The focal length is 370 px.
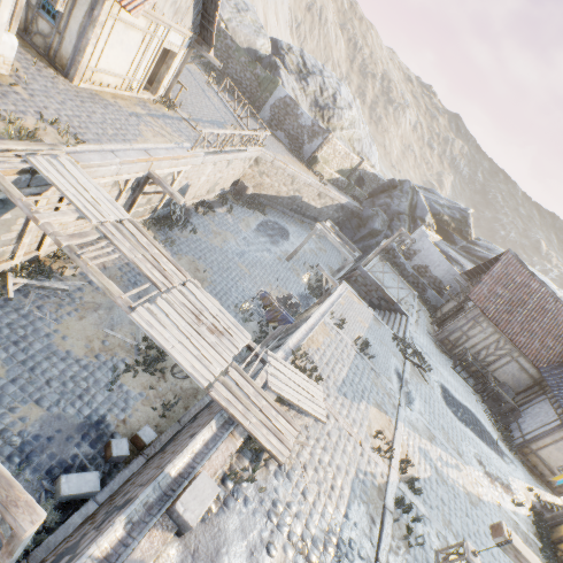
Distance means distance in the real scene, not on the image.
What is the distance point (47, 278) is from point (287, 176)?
20278 mm

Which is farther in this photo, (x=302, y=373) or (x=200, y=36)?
(x=200, y=36)

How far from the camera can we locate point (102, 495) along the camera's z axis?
7103 mm

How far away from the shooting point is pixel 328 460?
809cm

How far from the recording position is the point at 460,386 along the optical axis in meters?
18.9

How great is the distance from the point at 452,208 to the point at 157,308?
133 feet

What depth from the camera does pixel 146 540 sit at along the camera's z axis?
439 centimetres

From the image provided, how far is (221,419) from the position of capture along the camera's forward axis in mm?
6779

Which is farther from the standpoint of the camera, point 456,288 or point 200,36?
point 456,288

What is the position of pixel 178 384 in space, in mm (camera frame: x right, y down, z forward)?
(-3183, 3198, 10981)

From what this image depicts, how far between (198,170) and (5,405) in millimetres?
12762

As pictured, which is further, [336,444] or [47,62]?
[47,62]

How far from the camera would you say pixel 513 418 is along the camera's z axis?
18.9m

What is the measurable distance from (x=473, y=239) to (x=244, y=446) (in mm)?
45436

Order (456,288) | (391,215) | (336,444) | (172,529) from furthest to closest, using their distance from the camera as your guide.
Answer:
(391,215) → (456,288) → (336,444) → (172,529)

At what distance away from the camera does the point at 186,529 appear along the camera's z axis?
4.70 m

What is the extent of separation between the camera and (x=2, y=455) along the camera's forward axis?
6.77 m

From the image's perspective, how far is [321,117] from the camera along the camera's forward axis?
1490 inches

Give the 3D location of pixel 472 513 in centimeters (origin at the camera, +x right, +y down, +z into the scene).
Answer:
(579, 705, 1085)

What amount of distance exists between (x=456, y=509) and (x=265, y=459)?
721 centimetres

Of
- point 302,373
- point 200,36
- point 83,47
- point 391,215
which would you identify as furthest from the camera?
point 391,215

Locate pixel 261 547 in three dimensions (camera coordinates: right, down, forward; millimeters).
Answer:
(-323, 4274, 5540)

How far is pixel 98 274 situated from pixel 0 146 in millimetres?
3574
